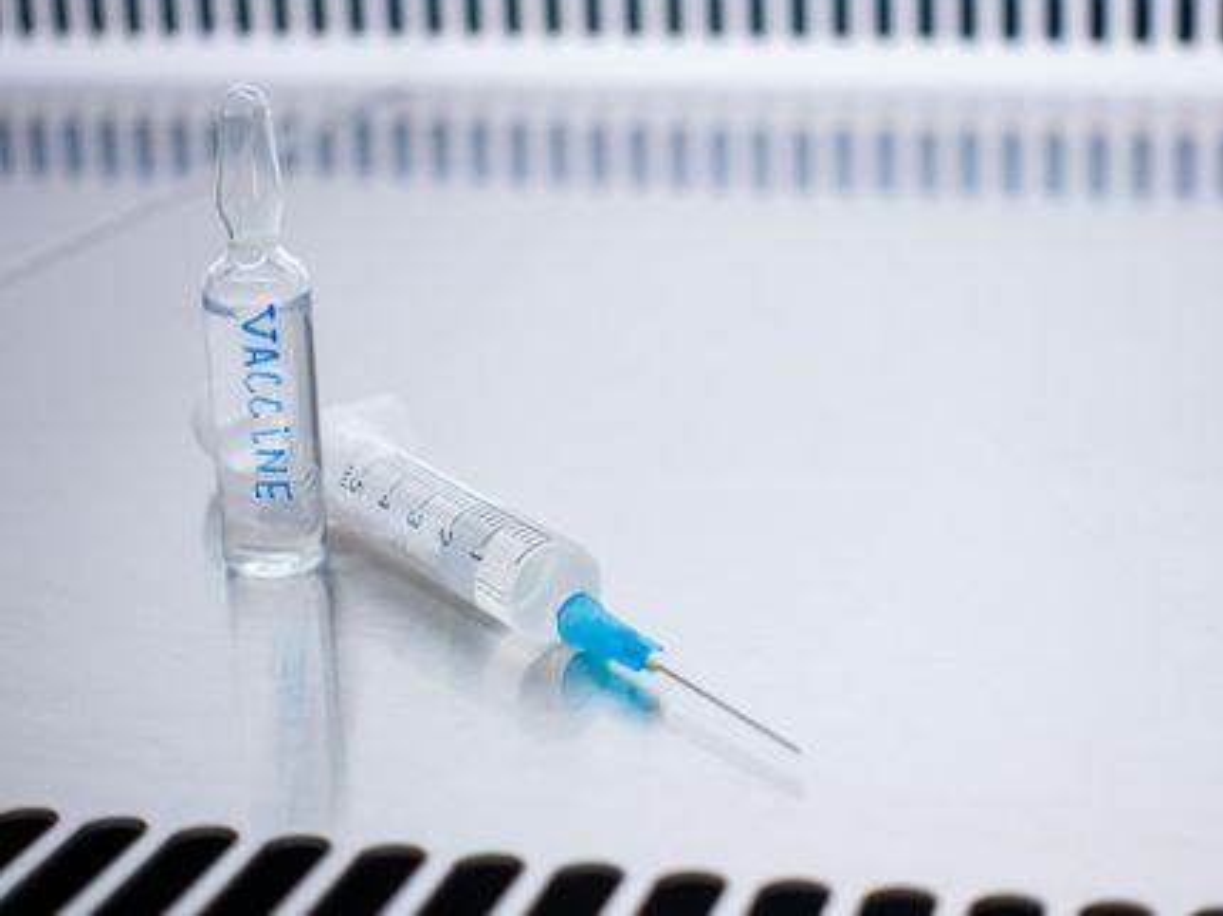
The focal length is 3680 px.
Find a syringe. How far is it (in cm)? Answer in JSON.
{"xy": [482, 550], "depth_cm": 45.1}
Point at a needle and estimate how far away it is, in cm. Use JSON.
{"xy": [723, 706], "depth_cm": 42.2}
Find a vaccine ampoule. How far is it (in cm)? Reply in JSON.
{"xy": [260, 359], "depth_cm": 46.2}
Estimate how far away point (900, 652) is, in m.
0.441
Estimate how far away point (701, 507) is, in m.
0.490
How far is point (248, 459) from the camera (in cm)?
46.2
